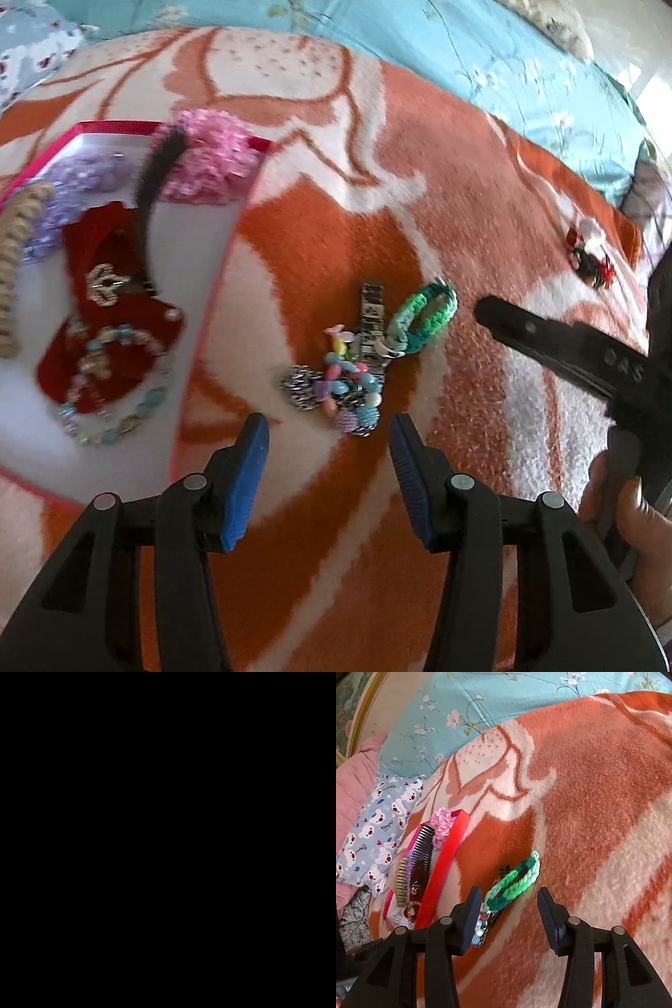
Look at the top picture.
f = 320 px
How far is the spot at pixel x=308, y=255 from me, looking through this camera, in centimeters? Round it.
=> 23cm.
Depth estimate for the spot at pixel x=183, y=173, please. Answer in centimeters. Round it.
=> 19cm.
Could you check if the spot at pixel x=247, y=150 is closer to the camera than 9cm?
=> No.
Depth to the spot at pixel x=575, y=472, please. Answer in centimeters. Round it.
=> 18cm.
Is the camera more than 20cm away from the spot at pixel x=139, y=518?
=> No.
